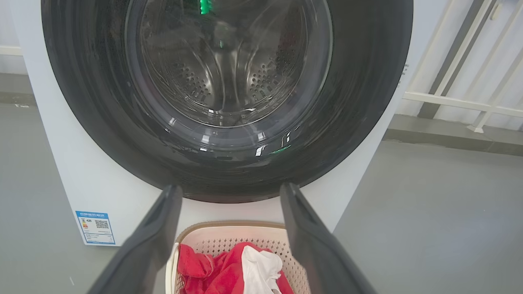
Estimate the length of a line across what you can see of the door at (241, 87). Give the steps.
True size ≈ 48.7 cm
Edge pixels: (60, 87), (394, 87)
Apparent size = 394 - 60 = 334 px
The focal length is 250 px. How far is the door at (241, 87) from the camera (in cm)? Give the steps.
Depth = focal length × true size / apparent size = 250 × 48.7 / 334 = 36.5 cm
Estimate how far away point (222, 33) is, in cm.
38.1
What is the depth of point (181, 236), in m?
0.502
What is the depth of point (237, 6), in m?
0.356
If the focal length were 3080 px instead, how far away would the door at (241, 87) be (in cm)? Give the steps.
Depth = focal length × true size / apparent size = 3080 × 48.7 / 334 = 449.1 cm
